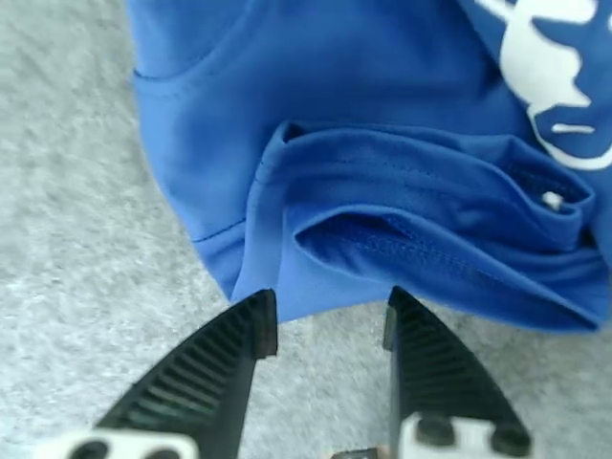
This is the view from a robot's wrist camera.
**Question:** Point 326,90 is it farther from camera than point 18,433?
**Answer:** No.

**Question:** Quick one: depth of point 427,273? Tell me briefly.
**Answer:** The photo places point 427,273 at a depth of 14.1 centimetres.

**Question:** what is distance between point 18,433 and point 422,147
Use a full sentence.
**Answer:** In the real scene, point 18,433 and point 422,147 are separated by 21.7 centimetres, point to point.

**Question:** Camera distance of point 422,147? Tell me briefly.
**Answer:** Point 422,147 appears at a camera distance of 13.6 centimetres.

**Question:** Range to point 100,125? Use a full sentence.
**Answer:** From the look of it, point 100,125 is 14.2 centimetres from the camera.

**Question:** How far is it from point 422,237 over to point 427,273? Tell me briefly.
**Answer:** distance from point 422,237 to point 427,273 is roughly 1.2 centimetres

**Question:** In this picture, how far from the camera is point 56,81? Tell me briefly.
**Answer:** In camera coordinates, point 56,81 has a depth of 13.6 centimetres.

